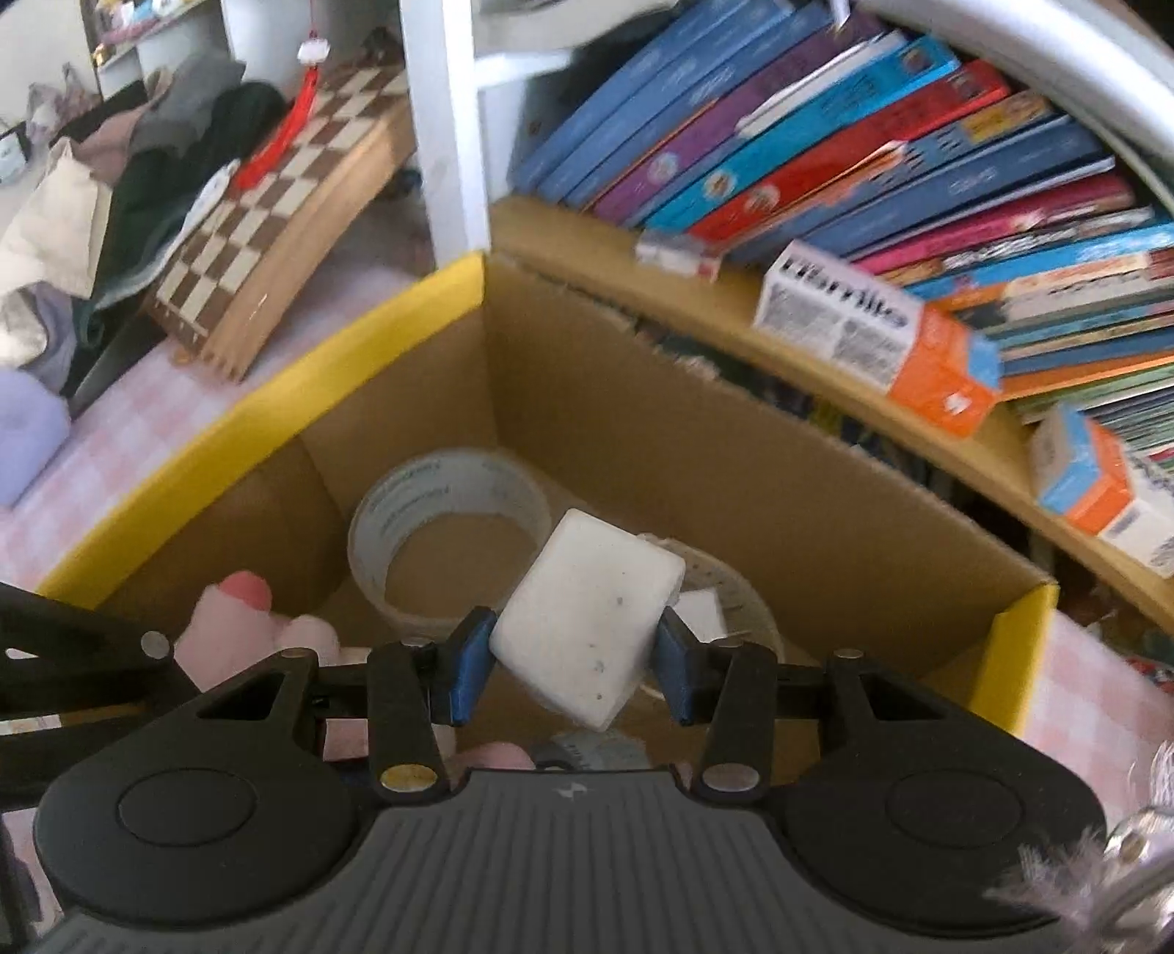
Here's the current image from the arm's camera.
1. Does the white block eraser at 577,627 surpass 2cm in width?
Yes.
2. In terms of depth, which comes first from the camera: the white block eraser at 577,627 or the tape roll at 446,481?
Pretty sure it's the white block eraser.
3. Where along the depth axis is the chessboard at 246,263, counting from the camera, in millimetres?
About 296mm.
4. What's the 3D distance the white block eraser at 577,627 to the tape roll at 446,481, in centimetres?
It's about 13.2cm.
